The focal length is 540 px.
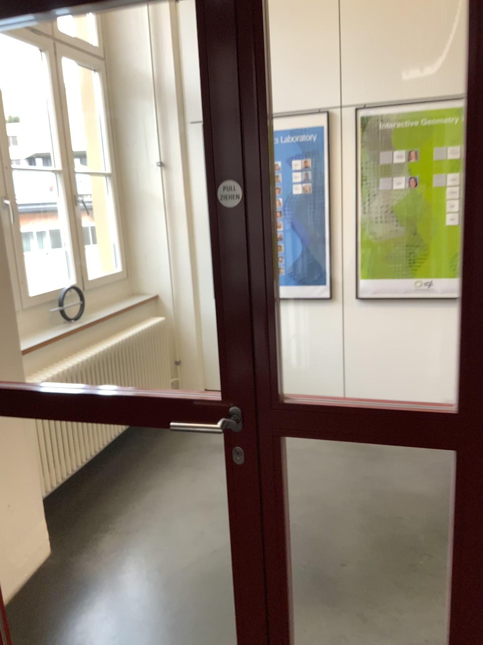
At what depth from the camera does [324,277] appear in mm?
3951

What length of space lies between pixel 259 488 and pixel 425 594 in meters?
1.20

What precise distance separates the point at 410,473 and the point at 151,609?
163cm

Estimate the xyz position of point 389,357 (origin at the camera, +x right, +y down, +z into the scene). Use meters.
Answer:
(1.09, 0.31, 3.93)

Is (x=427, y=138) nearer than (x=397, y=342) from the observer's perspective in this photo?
Yes

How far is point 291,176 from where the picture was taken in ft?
12.7

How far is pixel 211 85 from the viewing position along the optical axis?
122 centimetres

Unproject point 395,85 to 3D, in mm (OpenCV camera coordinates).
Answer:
(1008, -1496, 3521)

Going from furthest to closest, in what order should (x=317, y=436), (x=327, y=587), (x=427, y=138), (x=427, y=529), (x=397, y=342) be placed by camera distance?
(x=397, y=342), (x=427, y=138), (x=427, y=529), (x=327, y=587), (x=317, y=436)

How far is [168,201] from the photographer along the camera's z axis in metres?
4.17

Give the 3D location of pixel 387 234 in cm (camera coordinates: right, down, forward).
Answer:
(101, -56, 372)

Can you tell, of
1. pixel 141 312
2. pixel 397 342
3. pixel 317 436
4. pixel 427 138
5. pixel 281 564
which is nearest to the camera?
pixel 317 436

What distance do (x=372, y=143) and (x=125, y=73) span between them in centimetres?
190

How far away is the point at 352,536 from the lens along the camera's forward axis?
2547 mm

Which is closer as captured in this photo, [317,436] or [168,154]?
[317,436]

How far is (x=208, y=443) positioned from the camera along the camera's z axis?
3646 mm

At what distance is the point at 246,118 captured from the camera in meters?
1.21

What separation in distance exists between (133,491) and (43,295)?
4.28 feet

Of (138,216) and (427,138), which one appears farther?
(138,216)

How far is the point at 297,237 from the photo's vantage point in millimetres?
3945

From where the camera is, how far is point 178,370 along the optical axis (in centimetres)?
439

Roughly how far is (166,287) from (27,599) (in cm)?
251

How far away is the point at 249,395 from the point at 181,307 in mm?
3023
